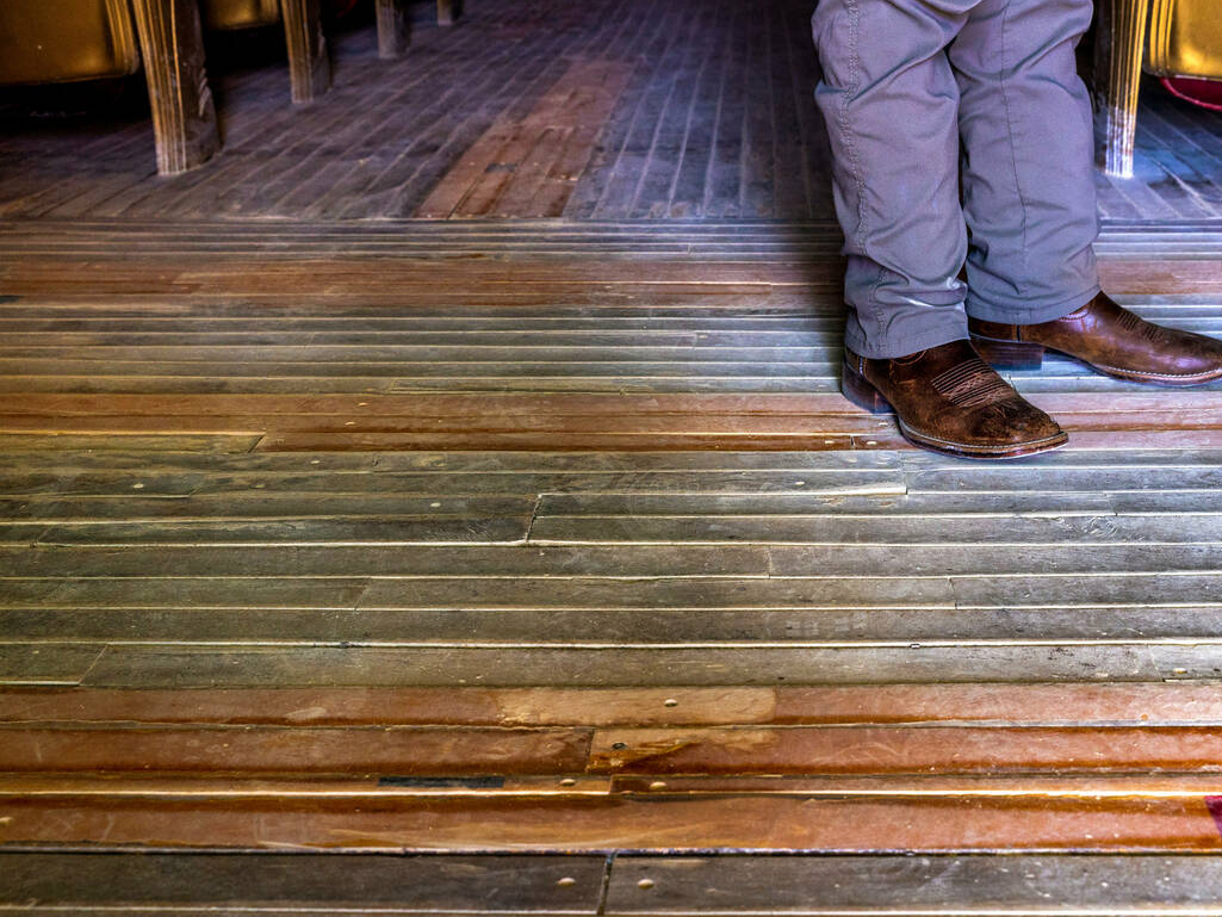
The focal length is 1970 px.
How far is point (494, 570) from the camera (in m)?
1.780
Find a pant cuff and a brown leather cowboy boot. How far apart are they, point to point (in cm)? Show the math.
Pant cuff: pixel (1025, 308), depth ≈ 212.2 cm
Brown leather cowboy boot: pixel (1106, 347), depth ≈ 212.0 cm
Gap across the image ≈ 9.6 cm
Depth gap = 212.2 − 212.0 = 0.2 cm
Straight-line distance = √(gap across the image² + depth gap²) = √(9.6² + 0.2²) = 9.6 cm
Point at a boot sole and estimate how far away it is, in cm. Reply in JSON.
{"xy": [1035, 361], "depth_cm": 216.3}
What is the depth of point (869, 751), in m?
1.556
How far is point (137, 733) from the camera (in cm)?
158.9
